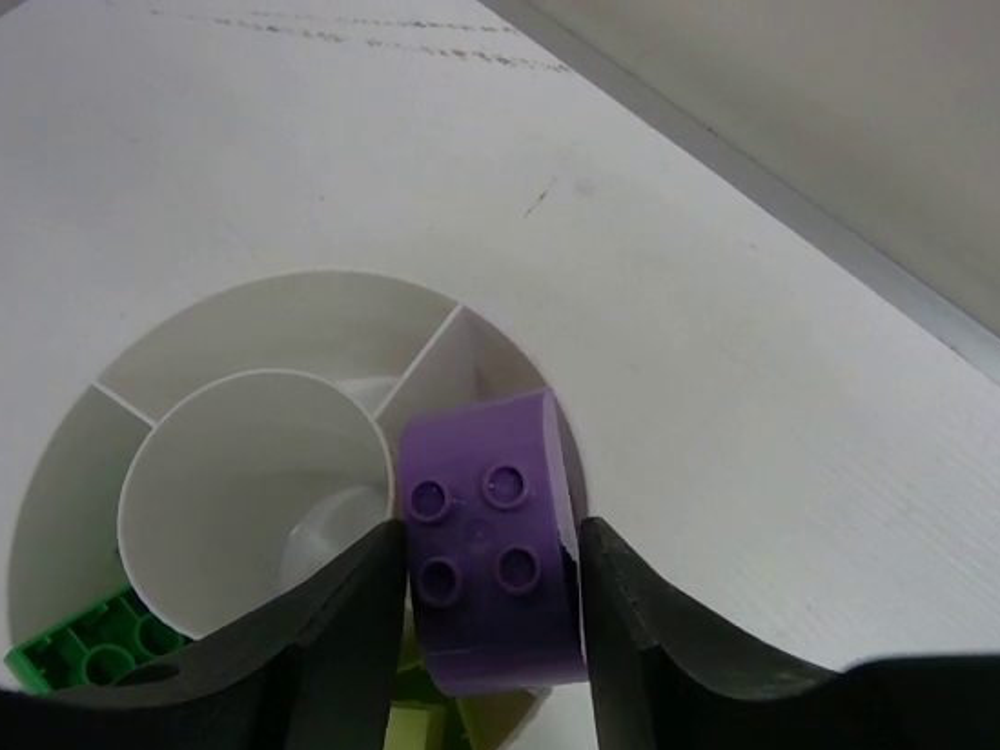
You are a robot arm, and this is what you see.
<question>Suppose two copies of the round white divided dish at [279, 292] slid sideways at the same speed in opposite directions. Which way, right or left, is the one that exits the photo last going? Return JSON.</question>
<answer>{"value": "right"}</answer>
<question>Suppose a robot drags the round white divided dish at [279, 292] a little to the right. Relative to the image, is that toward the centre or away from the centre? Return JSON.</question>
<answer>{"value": "toward the centre"}</answer>
